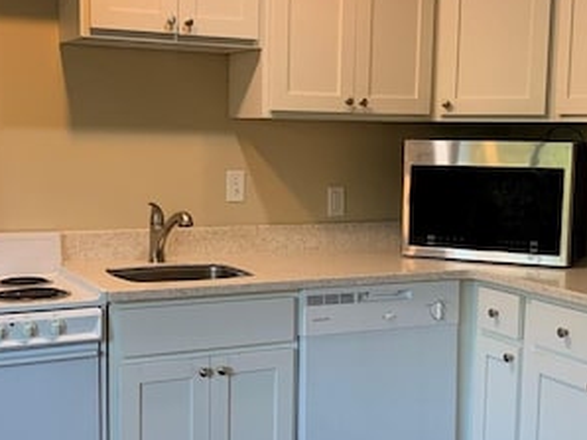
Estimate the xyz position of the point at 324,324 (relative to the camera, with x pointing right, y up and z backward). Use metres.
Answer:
(0.10, -0.33, -2.98)

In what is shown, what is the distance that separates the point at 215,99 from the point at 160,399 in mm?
1195

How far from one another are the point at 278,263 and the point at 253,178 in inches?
16.6

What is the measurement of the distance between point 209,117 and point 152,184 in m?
0.33

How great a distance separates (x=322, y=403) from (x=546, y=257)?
915 millimetres

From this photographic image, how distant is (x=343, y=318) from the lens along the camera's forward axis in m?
3.01

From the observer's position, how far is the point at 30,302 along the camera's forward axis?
261cm

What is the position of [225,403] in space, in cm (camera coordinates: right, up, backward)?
(-21, -56, -287)

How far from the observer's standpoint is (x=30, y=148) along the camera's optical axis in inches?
125

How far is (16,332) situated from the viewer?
2.55 meters

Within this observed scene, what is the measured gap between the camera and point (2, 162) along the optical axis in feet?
10.3

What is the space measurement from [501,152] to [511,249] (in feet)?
1.10

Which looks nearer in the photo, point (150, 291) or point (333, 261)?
point (150, 291)

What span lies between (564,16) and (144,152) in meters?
1.52

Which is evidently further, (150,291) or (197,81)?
(197,81)

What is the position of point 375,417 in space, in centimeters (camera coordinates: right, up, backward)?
(27, -65, -309)

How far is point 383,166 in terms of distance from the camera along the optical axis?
382 cm

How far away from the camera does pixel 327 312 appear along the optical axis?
2984mm

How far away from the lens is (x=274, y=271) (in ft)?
10.2

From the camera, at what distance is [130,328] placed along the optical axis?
8.90 feet
